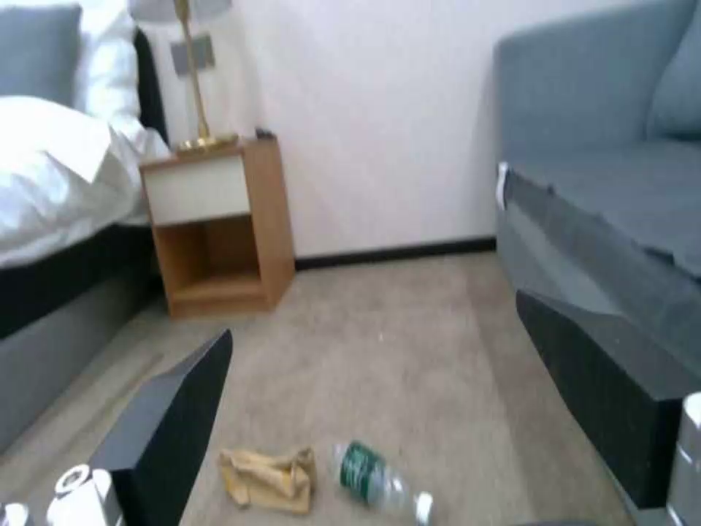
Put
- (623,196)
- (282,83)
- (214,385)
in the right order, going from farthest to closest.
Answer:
(282,83) → (623,196) → (214,385)

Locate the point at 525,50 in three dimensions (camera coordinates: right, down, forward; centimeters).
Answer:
(53.0, -47.4, 108.2)

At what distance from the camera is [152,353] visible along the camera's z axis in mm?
1108

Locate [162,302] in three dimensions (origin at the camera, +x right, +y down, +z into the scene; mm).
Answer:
(-763, 134, 1450)

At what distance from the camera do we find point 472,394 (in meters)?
0.752

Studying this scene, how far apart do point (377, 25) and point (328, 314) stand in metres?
0.780

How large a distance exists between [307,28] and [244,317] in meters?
0.814

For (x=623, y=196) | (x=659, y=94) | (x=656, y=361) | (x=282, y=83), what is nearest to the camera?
(x=656, y=361)

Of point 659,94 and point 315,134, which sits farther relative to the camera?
point 315,134

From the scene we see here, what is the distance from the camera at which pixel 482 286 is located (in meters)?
1.150

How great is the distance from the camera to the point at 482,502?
549 mm

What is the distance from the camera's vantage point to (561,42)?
1051mm

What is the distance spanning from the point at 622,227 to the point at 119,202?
123.5cm

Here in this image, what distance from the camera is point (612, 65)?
102.2 centimetres

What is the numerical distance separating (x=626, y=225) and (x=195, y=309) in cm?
124.7

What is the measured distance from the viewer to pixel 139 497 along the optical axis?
0.254ft

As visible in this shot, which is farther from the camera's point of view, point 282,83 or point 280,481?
point 282,83

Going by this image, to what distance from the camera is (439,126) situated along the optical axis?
1.308 metres

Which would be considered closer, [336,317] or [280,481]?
[280,481]

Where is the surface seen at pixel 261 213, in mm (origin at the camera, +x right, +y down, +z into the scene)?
(-301, -114, 1208)

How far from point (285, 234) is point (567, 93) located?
3.320 feet

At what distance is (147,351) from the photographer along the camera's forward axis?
1121 mm

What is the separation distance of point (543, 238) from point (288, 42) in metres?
1.063
